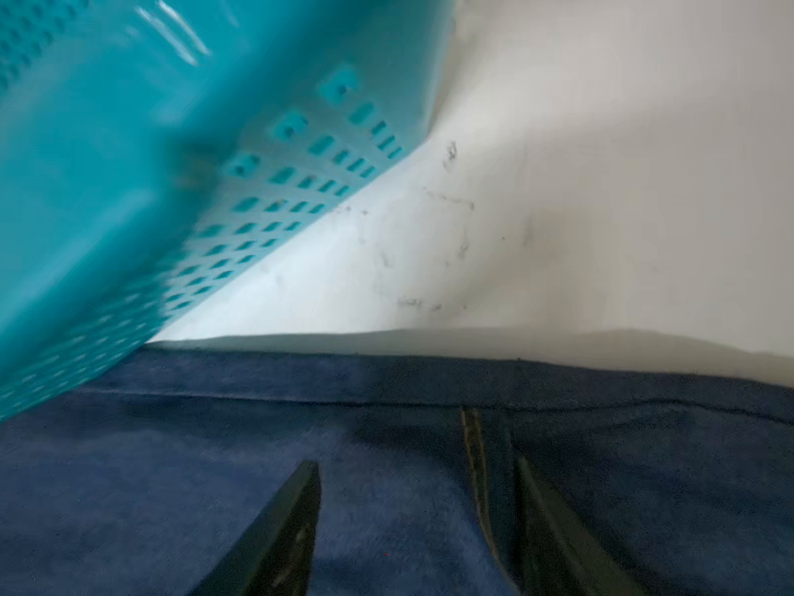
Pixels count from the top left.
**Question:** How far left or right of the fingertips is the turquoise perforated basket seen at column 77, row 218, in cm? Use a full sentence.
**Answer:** Relative to the jaws, the side-to-side position of the turquoise perforated basket seen at column 77, row 218 is 5.0 cm left.

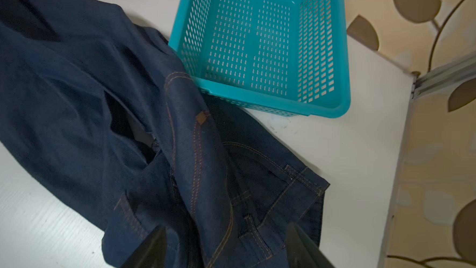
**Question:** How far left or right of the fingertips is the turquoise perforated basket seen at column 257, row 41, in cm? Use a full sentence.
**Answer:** Relative to the jaws, the side-to-side position of the turquoise perforated basket seen at column 257, row 41 is 7.6 cm right.

